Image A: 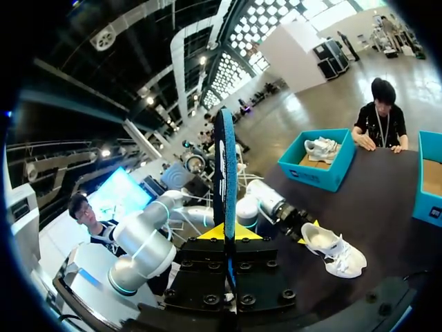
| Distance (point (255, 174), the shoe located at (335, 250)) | 2.74 m. |
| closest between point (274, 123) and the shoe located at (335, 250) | The shoe located at (335, 250). |
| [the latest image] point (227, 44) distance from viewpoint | 5.34 m. |
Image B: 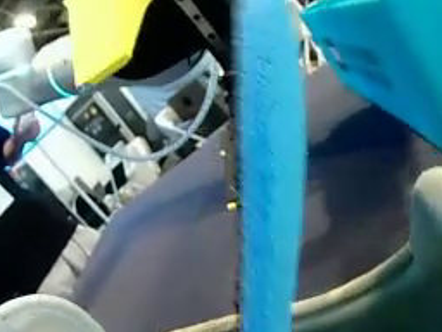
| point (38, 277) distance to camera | 0.92 m. |
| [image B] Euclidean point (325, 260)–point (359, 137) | 0.18 m. |
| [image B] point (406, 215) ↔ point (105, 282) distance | 0.50 m. |
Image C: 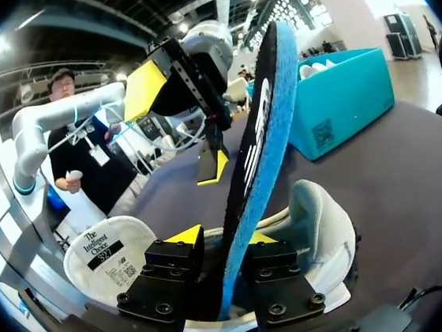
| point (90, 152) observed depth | 0.78 m. |
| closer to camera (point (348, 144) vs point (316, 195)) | Point (316, 195). |
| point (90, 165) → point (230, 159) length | 0.86 m. |
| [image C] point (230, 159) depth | 0.48 m. |
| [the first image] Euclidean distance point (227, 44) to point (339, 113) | 6.55 m. |
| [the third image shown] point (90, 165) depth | 0.77 m. |
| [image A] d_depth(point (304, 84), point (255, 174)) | 1.59 m. |
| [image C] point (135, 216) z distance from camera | 0.52 m. |
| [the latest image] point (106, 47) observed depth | 3.35 m. |
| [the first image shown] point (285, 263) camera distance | 0.47 m. |
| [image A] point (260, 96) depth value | 6.75 m. |
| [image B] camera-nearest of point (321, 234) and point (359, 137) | Point (321, 234). |
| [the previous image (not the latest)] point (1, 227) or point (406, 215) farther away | Point (1, 227). |
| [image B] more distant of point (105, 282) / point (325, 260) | Point (105, 282). |
